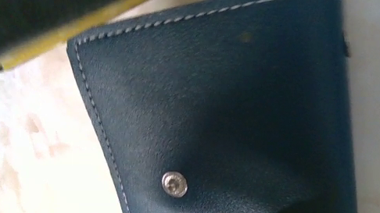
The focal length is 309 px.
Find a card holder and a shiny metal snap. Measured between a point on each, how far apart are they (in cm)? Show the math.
Card holder: at (241, 96), depth ≈ 8.6 cm
Shiny metal snap: at (175, 184), depth ≈ 10.4 cm
Gap in the image plane ≈ 3.3 cm
Depth gap = 10.4 − 8.6 = 1.8 cm
Distance = √(gap in the image plane² + depth gap²) = √(3.3² + 1.8²) = 3.8 cm
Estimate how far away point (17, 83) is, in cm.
18.4
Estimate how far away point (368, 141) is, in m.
0.086
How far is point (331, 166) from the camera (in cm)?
8.3
